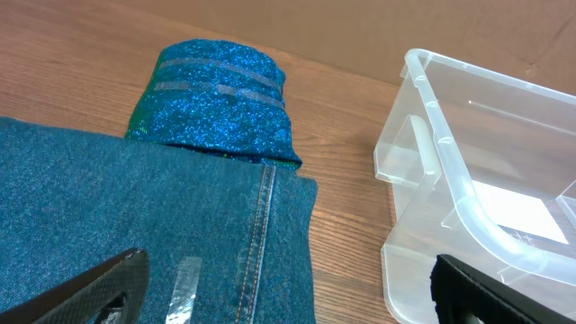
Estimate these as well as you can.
Assuming grippers parked at each side edge of the image and the closer one picks things up, will the left gripper pick up the container located at (474, 152)?
no
A card covers exactly one half of the image, left or right. Which half must it be if the part of the container located at (474, 152) is showing?
left
